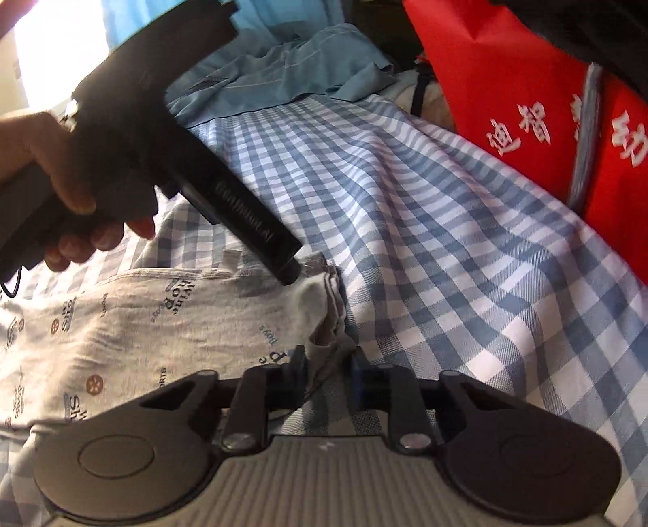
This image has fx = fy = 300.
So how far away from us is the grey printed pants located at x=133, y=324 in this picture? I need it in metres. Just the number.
0.206
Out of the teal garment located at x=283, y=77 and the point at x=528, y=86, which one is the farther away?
teal garment located at x=283, y=77
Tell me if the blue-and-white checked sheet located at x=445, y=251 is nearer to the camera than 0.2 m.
No.
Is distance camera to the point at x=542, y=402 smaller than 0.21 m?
Yes.
